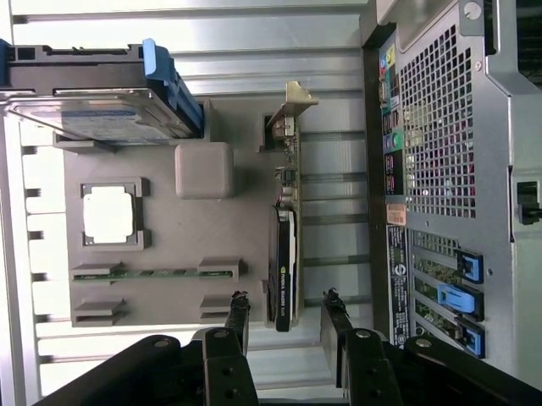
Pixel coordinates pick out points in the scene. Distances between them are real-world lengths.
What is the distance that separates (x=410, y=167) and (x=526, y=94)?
106 millimetres

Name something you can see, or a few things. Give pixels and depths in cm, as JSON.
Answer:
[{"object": "slatted aluminium bench", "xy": [255, 43], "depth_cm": 31.1}, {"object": "CPU", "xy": [108, 214], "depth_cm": 29.0}, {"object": "computer case", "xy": [440, 127], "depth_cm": 20.6}, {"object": "grey holder tray", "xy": [224, 233], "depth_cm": 31.2}, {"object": "hard drive", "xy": [102, 118], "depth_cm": 20.5}, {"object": "memory stick", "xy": [157, 272], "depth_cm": 29.9}]

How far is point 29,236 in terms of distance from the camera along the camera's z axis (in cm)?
31.2

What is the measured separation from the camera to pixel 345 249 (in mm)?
321

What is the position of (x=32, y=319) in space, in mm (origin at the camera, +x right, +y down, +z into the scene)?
(-227, 108, 315)

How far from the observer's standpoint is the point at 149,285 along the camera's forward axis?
0.309 metres

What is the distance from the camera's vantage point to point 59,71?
156mm

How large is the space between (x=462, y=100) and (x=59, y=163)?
0.330m

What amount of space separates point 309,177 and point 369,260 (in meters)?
0.098

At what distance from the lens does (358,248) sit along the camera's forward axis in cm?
32.0

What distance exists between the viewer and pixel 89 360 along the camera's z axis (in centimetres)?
31.9

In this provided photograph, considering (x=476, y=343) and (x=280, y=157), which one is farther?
(x=280, y=157)

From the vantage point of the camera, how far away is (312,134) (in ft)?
1.038

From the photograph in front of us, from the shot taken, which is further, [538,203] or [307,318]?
[307,318]

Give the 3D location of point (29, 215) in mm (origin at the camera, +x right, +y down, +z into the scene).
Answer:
(-228, 8, 312)

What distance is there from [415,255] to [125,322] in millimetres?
267

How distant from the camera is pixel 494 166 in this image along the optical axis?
16.0 centimetres

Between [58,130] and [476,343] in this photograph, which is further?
[58,130]
